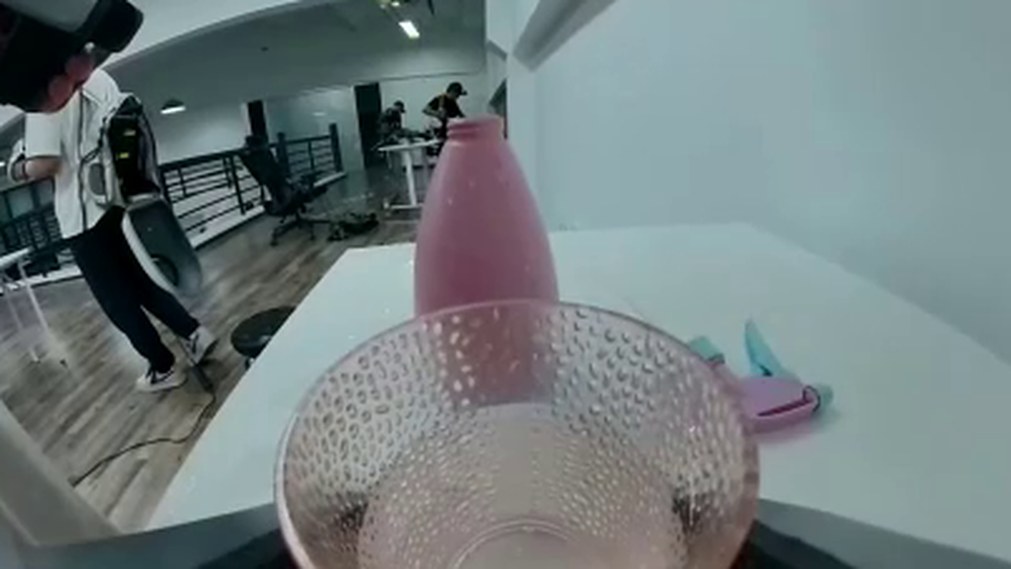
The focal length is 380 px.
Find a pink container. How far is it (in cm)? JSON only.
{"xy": [482, 234], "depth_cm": 17.3}
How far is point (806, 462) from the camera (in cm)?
16.1
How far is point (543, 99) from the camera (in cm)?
263.4
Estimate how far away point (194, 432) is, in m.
1.193
